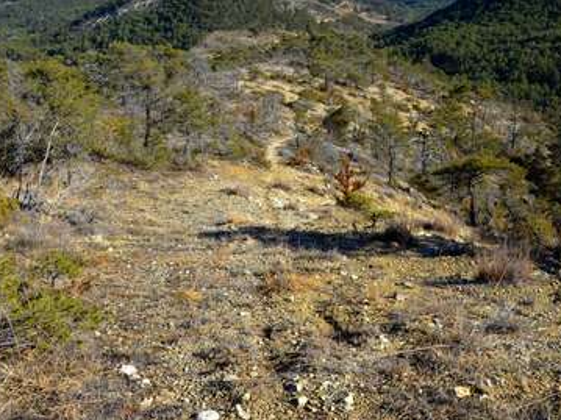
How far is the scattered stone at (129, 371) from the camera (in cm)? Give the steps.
Edges: (119, 365), (141, 378)
Actual size ≈ 21.9 cm
Apparent size = √((141 − 119)² + (378 − 365)²) = 26 px
Focal length ≈ 650 px
Distance = focal length × actual size / apparent size = 650 × 21.9 / 26 = 547.5 cm
